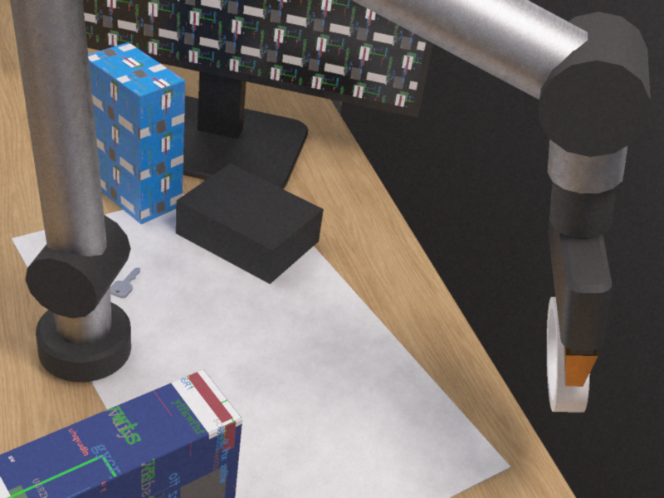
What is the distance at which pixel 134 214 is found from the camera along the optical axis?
3.501ft

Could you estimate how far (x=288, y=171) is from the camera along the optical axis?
116.7 cm

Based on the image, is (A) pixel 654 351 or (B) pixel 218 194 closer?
(B) pixel 218 194

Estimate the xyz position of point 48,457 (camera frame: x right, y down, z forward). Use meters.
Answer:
(-0.192, 0.142, 0.629)

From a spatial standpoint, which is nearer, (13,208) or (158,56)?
(13,208)

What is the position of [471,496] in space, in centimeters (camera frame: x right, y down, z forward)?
(12.6, 22.2, 83.2)

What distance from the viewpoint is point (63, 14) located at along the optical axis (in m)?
0.664

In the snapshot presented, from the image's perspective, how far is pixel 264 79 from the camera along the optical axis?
1.135m

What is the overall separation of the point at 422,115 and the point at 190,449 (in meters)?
1.206

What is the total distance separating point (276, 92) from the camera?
4.383 ft

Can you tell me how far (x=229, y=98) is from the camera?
117.3cm

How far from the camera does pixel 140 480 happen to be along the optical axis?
0.644 meters

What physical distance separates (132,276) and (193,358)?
0.133 meters

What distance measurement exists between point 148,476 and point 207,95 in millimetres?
639

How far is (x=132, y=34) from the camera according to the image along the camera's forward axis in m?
1.133

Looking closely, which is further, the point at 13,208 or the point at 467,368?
the point at 13,208

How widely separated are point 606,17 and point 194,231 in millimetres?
563
